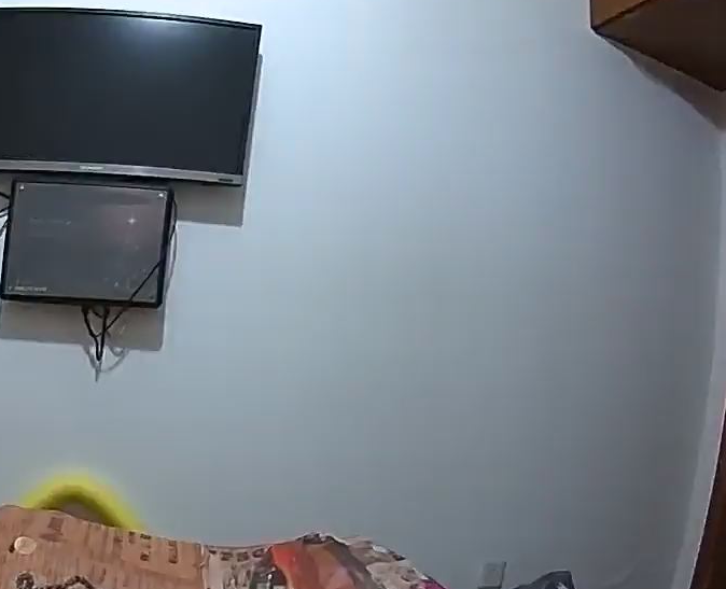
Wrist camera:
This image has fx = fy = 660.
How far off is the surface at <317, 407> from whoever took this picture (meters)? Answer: 1.70 m
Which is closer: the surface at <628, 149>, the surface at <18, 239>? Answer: The surface at <18, 239>
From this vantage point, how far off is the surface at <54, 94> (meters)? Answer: 1.44 m
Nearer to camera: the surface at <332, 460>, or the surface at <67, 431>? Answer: The surface at <67, 431>
